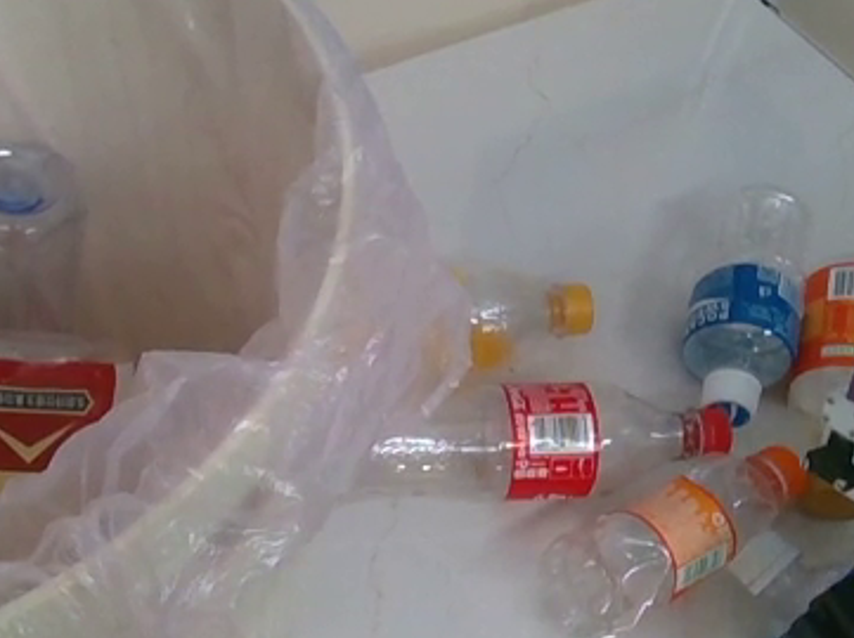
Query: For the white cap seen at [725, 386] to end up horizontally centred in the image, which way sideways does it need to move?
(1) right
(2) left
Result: 2
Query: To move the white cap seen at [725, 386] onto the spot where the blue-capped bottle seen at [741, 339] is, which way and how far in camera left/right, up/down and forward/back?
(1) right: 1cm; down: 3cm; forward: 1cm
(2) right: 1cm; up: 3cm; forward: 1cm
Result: 2
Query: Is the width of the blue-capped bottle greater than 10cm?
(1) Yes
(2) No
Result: 2
